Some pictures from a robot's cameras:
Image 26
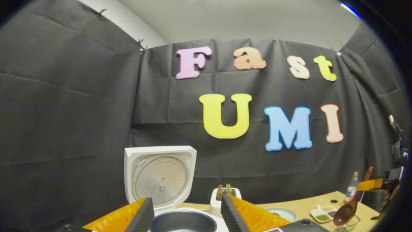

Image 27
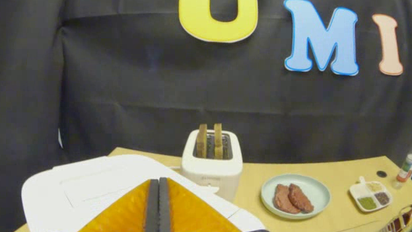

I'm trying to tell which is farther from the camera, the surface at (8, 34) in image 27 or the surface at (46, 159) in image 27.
the surface at (46, 159) in image 27
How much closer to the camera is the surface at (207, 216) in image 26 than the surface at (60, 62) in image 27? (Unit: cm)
32.6cm
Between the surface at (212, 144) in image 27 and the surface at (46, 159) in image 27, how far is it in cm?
78.4cm
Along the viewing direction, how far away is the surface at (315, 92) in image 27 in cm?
75.1cm
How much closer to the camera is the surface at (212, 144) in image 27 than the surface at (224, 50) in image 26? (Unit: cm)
60.9cm
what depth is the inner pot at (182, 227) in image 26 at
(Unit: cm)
44.3cm
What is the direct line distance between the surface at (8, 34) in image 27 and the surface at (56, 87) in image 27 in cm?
36.9cm
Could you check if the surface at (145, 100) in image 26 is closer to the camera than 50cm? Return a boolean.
false
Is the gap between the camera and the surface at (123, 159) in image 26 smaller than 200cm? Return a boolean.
true
